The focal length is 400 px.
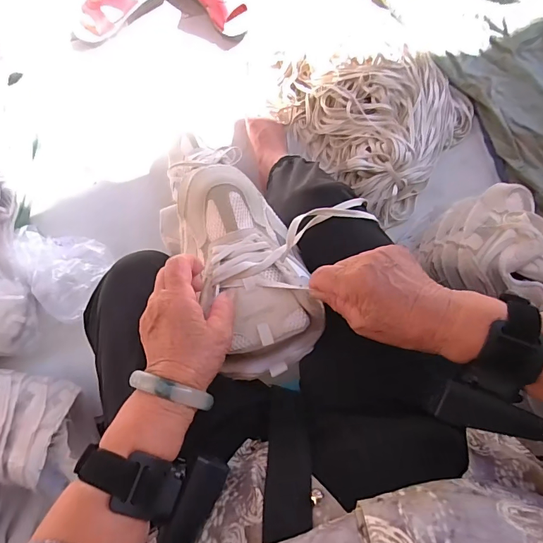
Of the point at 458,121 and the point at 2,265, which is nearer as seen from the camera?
the point at 2,265

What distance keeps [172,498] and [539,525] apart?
0.225 m

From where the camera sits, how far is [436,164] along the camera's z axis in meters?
0.831

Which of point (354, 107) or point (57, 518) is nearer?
point (57, 518)

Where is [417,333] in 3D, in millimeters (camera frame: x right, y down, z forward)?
(107, 46, 291)

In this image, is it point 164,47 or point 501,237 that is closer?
point 501,237

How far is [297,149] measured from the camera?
33.88 inches

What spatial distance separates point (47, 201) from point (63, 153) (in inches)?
4.42

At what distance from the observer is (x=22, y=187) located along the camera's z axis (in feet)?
2.665

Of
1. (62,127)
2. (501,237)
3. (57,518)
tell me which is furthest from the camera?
(62,127)

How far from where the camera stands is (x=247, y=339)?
0.358 metres

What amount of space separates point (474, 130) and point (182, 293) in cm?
83.0

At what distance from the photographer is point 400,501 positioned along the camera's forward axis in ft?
0.672

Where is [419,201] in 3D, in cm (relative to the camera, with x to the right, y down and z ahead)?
(32.0, -15.1, 85.3)

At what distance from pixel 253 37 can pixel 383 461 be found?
36.73 inches

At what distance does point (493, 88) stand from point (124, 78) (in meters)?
0.842

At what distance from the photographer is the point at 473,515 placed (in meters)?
0.201

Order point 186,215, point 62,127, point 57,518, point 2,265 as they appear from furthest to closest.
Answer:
point 62,127 > point 2,265 > point 186,215 > point 57,518

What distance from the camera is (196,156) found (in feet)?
2.516

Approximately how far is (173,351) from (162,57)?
88.0 cm

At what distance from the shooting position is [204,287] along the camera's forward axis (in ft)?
1.269

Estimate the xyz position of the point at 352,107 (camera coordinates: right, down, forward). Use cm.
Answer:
(16.4, -33.4, 80.7)

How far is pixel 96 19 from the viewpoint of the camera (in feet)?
2.933
